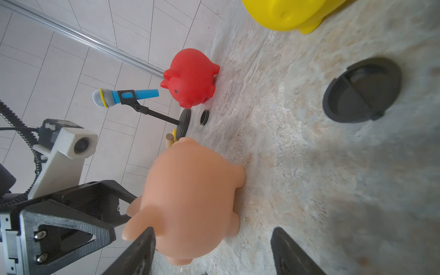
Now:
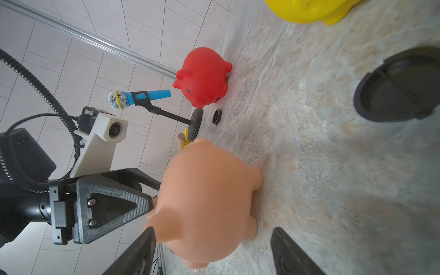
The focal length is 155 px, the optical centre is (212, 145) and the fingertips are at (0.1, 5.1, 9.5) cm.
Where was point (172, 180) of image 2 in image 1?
[156, 178]
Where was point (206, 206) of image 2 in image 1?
[189, 203]
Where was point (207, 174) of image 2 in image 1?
[192, 171]
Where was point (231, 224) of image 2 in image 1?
[214, 220]
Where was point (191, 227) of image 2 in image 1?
[175, 224]
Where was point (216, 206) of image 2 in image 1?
[199, 203]
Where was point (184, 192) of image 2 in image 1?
[168, 189]
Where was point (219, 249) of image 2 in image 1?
[202, 245]
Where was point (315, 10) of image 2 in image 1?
[289, 19]
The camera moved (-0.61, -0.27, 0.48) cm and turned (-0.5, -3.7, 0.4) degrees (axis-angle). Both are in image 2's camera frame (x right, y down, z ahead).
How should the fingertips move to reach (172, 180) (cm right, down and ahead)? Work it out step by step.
Same point in image 1: (156, 178)
Lens distortion: small
Without the rotation = (156, 178) rotated by (0.5, 3.7, -0.4) degrees = (167, 176)
Parallax in x = 167 − 172 = -5 px, too small to triangulate
Depth by eye ≈ 14.8 cm
Right of the camera ≈ -3.9 cm
Down from the camera ≈ 3.1 cm
From the fingertips = (right, down, depth) − fingertips = (-3.9, 3.1, 14.8) − (0.1, 5.1, 9.5) = (-4.0, -2.0, 5.3) cm
Is that point where the fingertips would close? no
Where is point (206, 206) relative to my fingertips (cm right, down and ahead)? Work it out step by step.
Same point in image 1: (189, 203)
Lens distortion: small
Without the rotation = (189, 203) rotated by (0.5, 3.7, -0.4) degrees = (200, 201)
Parallax in x = 200 − 206 = -6 px, too small to triangulate
Depth by eye ≈ 13.7 cm
Right of the camera ≈ -0.6 cm
Down from the camera ≈ 5.1 cm
From the fingertips = (right, down, depth) − fingertips = (-0.6, 5.1, 13.7) − (0.1, 5.1, 9.5) = (-0.7, 0.0, 4.2) cm
Is that point where the fingertips would close? no
